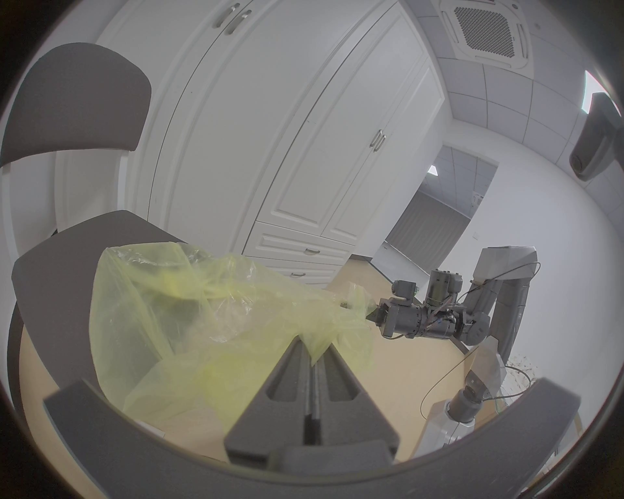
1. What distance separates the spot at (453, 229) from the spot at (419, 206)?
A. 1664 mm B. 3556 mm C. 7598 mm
A. 1664 mm
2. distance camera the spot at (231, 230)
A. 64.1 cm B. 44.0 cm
A. 64.1 cm
